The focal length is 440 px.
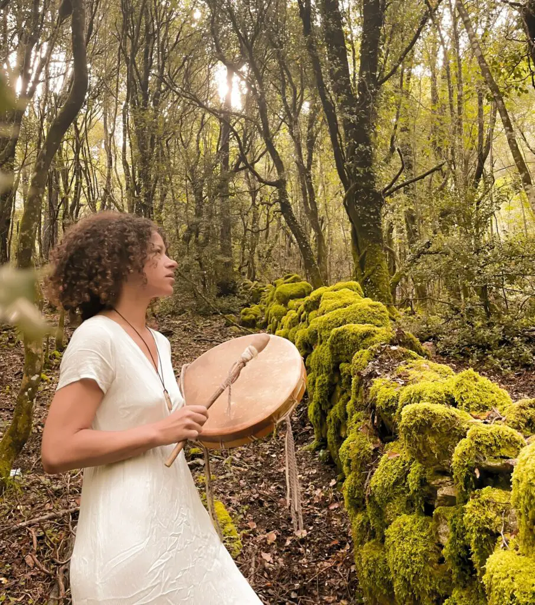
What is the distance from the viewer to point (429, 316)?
919 centimetres

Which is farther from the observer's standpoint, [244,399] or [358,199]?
[358,199]

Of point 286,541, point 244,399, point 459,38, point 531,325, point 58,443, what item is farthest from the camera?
point 459,38

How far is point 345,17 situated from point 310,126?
375cm

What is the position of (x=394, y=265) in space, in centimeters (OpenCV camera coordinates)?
(437, -127, 1532)

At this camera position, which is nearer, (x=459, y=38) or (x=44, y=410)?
(x=44, y=410)

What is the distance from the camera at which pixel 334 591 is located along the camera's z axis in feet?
10.3

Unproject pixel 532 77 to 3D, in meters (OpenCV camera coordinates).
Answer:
(3.44, -2.92, 5.75)

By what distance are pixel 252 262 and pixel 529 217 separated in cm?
1560

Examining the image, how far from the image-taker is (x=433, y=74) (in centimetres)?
1523

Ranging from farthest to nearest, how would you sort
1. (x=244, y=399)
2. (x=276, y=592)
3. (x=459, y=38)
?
(x=459, y=38)
(x=276, y=592)
(x=244, y=399)

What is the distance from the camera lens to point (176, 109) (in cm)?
1563

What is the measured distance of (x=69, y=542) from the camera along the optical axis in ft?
11.6

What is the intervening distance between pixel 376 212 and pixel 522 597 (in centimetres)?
877

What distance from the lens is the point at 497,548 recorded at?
1.48 m

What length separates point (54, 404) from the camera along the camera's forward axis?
1.28 meters

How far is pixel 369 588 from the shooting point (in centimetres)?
265

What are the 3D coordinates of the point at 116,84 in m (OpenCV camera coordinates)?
(-5.63, -8.11, 16.50)

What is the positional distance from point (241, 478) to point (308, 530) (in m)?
1.28

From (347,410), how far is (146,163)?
1189 cm

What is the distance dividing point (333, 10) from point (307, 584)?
10.9m

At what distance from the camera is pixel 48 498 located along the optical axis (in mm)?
4379

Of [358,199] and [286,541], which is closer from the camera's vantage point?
[286,541]
